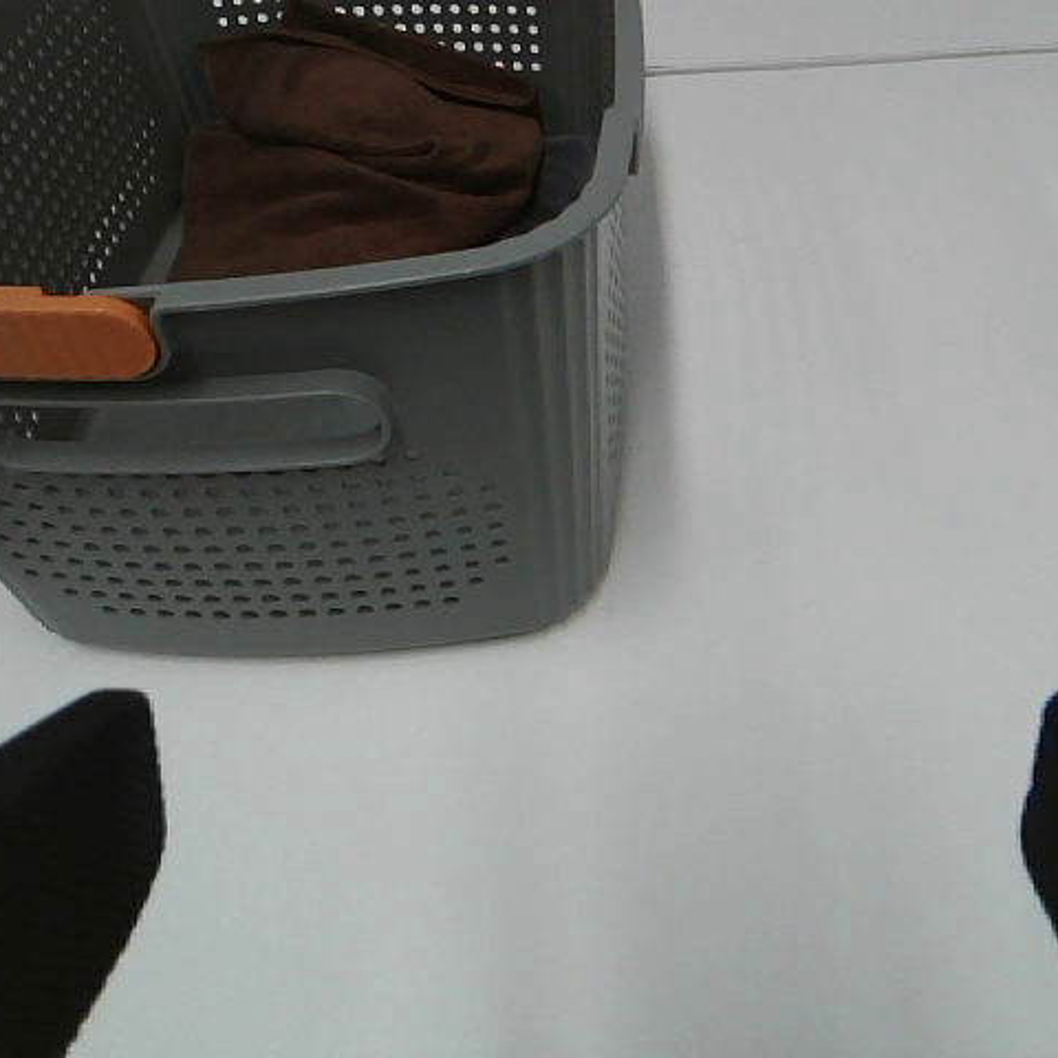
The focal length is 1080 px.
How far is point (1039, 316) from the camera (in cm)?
47.4
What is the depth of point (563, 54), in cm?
52.2
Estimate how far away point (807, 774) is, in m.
0.350
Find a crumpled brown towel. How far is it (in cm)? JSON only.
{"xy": [360, 144], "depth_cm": 49.5}
